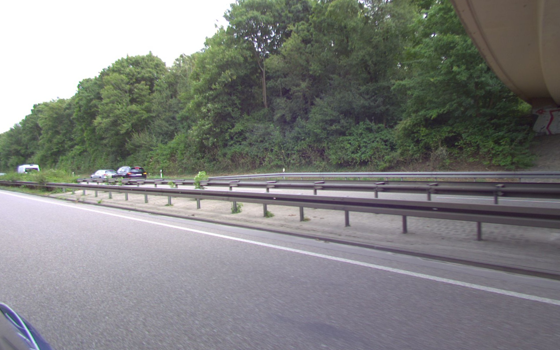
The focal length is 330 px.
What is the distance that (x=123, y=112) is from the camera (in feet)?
176

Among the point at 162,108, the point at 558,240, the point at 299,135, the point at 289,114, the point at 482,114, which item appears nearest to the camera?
the point at 558,240

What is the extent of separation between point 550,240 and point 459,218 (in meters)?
1.38

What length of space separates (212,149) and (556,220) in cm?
3867

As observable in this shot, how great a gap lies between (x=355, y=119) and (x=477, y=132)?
34.7 feet

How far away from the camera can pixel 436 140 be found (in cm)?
2204

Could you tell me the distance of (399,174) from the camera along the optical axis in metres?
20.1

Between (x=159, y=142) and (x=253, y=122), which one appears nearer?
(x=253, y=122)

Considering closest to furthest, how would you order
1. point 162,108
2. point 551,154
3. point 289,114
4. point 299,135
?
point 551,154 < point 299,135 < point 289,114 < point 162,108

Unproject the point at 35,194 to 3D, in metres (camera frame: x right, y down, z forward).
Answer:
(-17.72, 1.39, 23.95)

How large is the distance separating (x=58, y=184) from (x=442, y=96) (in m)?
27.9

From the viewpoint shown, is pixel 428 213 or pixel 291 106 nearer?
pixel 428 213

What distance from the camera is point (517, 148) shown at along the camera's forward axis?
19127 mm

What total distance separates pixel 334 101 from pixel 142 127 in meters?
39.2

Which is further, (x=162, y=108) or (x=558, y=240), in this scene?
(x=162, y=108)

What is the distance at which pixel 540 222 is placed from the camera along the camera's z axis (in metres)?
4.74

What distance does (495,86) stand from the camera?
1969cm

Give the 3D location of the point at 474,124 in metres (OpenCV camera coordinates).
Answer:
(12.53, -3.15, 20.72)

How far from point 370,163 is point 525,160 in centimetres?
970

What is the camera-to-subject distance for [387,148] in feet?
82.4

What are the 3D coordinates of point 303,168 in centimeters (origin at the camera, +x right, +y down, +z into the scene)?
(219, -55, 3010)

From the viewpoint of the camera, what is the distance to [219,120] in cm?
3698

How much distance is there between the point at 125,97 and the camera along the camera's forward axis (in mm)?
53845
